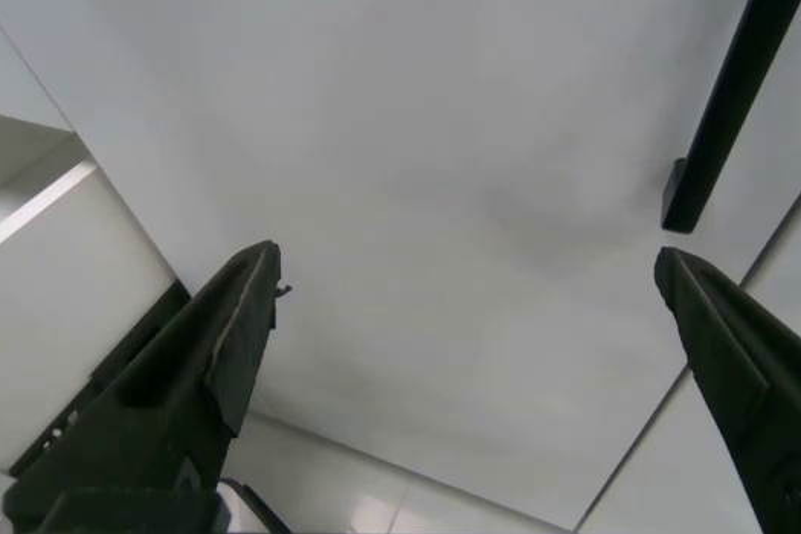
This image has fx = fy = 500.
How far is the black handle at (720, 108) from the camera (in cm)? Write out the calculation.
True size: about 1.1 cm
Endpoints: (708, 103), (743, 119)
Apparent size = sqrt((743 - 708)^2 + (119 - 103)^2) = 38 px
Depth = focal length * true size / apparent size = 500 * 1.1 / 38 = 14.5 cm
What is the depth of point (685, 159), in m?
0.159
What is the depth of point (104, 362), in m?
0.418
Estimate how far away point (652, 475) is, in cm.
35.1
